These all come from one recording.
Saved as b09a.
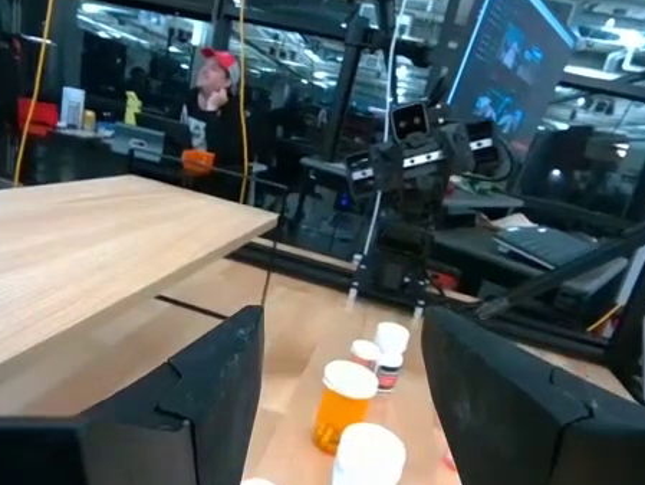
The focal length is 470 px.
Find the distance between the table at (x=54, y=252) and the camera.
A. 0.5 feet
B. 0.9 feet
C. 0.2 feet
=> B
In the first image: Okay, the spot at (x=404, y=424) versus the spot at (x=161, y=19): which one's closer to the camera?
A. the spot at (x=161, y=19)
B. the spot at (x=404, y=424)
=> B
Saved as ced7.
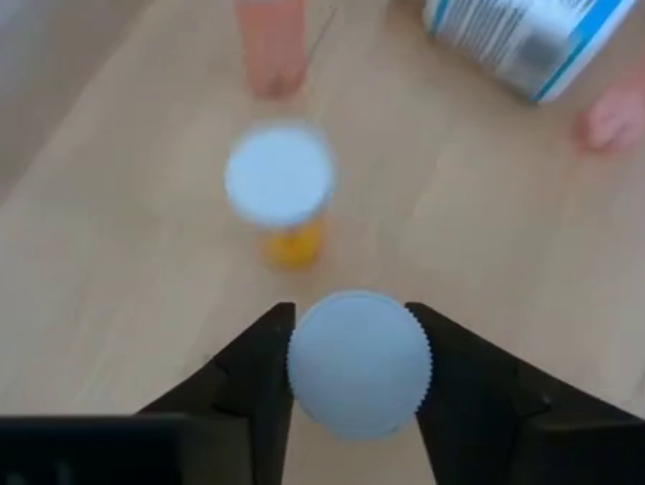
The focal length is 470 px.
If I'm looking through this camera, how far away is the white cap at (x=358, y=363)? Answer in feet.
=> 0.3 feet
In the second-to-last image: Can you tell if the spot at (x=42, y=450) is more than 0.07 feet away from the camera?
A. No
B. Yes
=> B
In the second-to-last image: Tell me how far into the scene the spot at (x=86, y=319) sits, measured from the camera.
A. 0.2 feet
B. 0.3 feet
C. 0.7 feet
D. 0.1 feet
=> C
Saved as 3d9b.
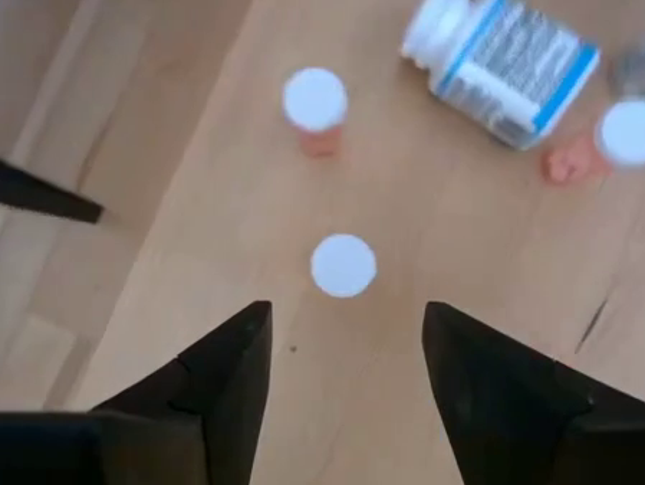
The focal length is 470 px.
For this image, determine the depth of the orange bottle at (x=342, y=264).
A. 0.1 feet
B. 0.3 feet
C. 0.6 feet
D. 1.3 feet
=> C
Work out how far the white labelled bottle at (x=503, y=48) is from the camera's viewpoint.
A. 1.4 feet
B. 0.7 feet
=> B
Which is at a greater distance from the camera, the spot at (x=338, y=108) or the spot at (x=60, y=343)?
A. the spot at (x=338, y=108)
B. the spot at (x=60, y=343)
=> B
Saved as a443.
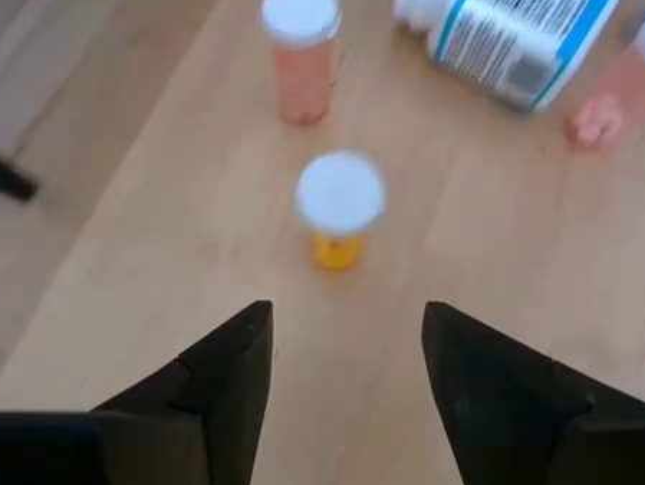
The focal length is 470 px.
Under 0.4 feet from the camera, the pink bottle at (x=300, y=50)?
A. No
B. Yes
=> A
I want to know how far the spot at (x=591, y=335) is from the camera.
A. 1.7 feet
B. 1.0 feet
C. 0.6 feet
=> C
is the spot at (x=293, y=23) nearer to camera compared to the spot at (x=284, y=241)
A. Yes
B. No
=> A
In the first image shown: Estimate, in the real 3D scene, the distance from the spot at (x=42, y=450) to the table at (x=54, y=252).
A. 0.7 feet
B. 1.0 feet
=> B
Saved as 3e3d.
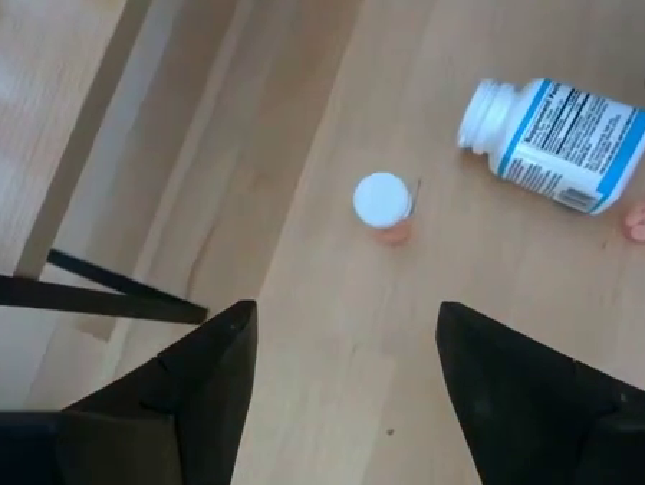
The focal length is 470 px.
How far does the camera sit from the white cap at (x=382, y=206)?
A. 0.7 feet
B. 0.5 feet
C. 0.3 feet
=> A
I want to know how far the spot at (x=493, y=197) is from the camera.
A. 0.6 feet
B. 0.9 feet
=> B
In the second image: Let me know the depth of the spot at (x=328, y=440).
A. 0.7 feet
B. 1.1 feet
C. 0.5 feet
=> C
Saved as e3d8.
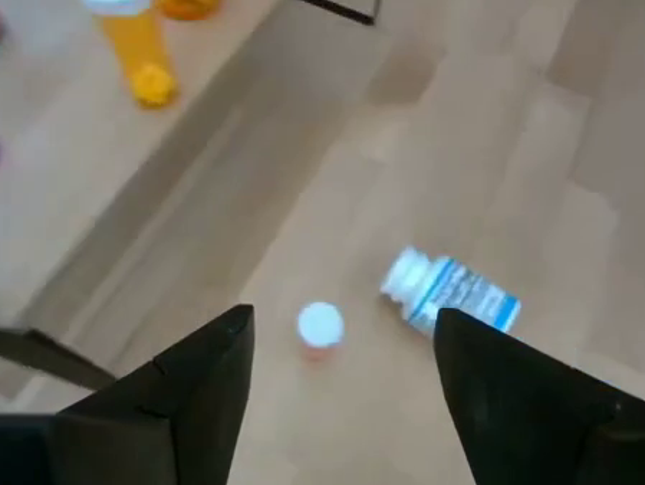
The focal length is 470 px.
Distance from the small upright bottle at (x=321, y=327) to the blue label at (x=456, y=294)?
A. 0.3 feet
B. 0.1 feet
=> A
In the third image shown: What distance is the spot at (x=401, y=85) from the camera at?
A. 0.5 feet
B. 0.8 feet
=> B
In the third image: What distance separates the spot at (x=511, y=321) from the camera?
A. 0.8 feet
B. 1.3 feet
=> A
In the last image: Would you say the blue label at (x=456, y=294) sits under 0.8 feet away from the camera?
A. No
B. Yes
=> A
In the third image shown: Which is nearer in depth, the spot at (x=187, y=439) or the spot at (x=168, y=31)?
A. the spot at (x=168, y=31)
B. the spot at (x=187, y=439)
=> B
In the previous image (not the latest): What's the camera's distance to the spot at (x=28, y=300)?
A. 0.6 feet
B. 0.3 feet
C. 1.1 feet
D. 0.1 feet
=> A
